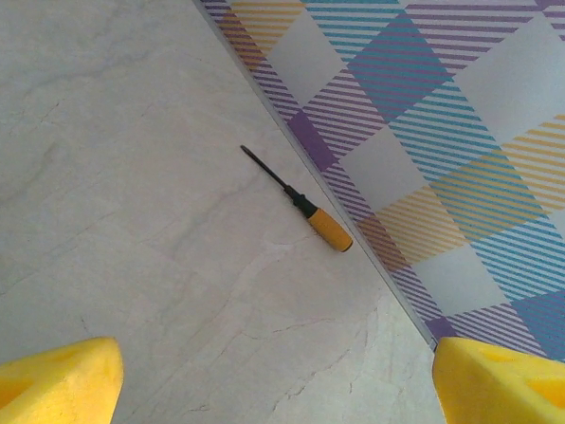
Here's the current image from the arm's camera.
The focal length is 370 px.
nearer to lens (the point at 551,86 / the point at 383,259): the point at 551,86
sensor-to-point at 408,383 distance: 40.7 centimetres
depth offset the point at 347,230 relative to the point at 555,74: 10.6 centimetres
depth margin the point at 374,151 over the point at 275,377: 15.9 centimetres
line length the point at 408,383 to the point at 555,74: 33.8 centimetres
